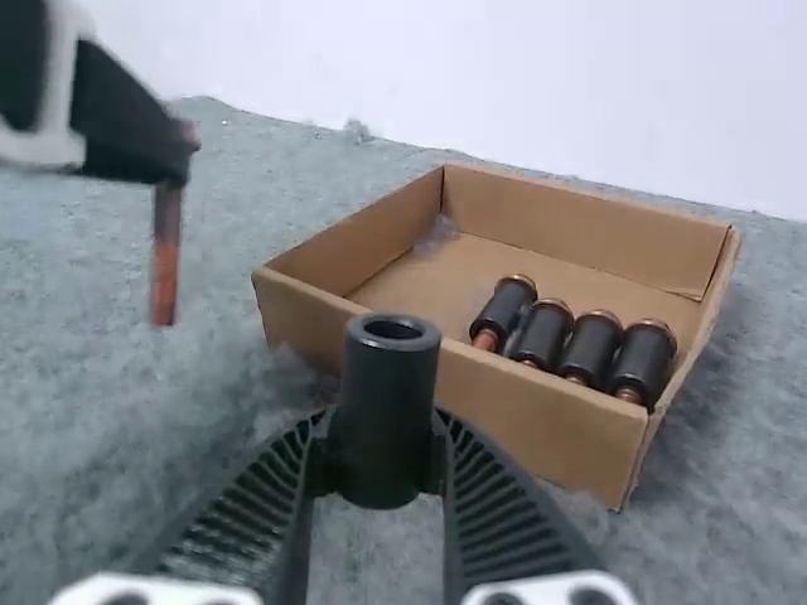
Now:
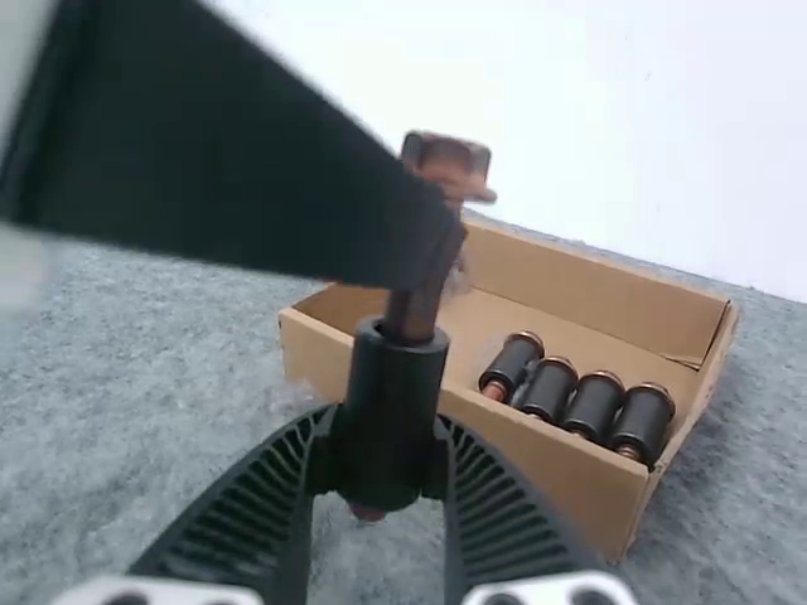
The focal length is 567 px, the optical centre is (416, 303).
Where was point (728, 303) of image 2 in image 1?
[729, 229]
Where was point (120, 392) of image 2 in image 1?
[97, 369]
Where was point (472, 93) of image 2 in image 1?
[450, 24]
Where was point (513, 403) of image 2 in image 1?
[506, 351]
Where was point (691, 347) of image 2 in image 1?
[692, 278]
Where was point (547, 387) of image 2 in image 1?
[541, 332]
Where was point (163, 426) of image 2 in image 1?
[142, 401]
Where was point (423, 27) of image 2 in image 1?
out of view
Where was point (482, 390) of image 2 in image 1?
[473, 339]
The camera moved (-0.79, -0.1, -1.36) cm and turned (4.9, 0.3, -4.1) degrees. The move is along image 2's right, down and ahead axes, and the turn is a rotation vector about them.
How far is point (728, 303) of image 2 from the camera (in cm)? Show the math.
In image 1: (729, 229)
Lens distortion: small
Corrected for the turn = (729, 229) rotated by (-4.9, -0.3, 4.1) degrees = (726, 300)
Shift in y = 300 - 303 = -3 px, too small to triangulate
Depth by eye ≈ 27.2 cm
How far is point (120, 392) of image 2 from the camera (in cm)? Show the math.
In image 1: (97, 369)
Lens distortion: small
Corrected for the turn = (97, 369) rotated by (-4.9, -0.3, 4.1) degrees = (83, 395)
Shift in x = 83 - 120 = -37 px
Pixels from centre = 83 - 416 = -333 px
Depth = (focal length × move right - pixels from centre × move ahead) / shift = (567 × (-0.79) - (-333) × (-1.36)) / (-37) = (-447.93 - 452.88) / (-37) = -900.81 / (-37) = 24.3 cm
